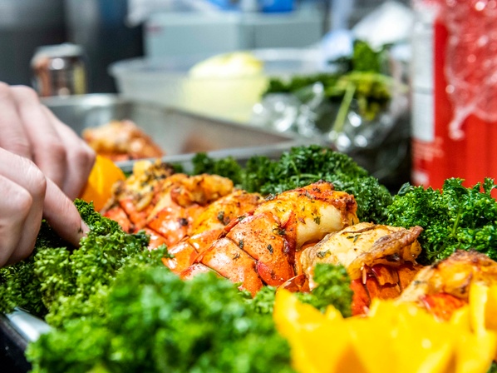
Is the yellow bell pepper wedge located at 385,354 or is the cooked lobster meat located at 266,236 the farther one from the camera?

The cooked lobster meat.

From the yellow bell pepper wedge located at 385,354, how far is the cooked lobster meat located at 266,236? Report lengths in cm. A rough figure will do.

Roughly 13 cm.

